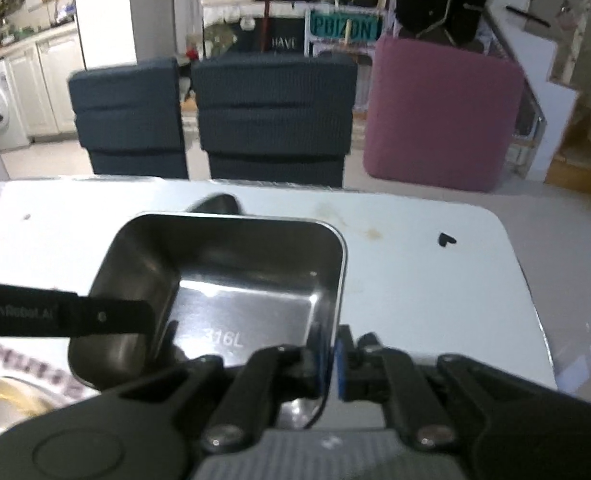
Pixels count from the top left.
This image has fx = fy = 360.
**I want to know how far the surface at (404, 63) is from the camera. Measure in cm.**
Somewhere near 146.5 centimetres.

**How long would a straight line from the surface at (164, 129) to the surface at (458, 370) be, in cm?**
approx 94.6 centimetres

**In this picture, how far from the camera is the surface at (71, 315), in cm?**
12.6 centimetres, roughly.

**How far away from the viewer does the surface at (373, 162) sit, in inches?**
I'd estimate 72.4 inches.

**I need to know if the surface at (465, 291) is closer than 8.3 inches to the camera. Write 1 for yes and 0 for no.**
0

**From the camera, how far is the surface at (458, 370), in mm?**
Roughly 75 millimetres.

